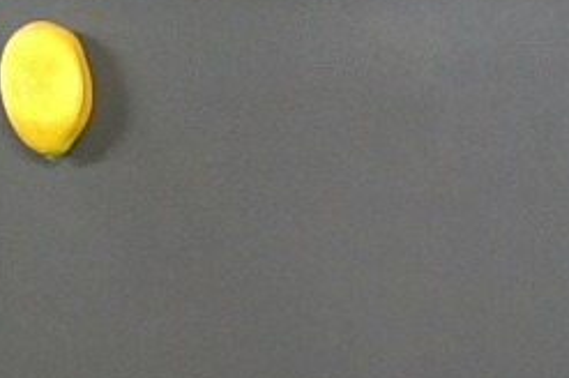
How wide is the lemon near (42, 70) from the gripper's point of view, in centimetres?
5.7 centimetres
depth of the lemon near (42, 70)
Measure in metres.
Estimated at 0.562 metres.
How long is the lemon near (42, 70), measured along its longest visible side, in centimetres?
It's 8.5 centimetres long.
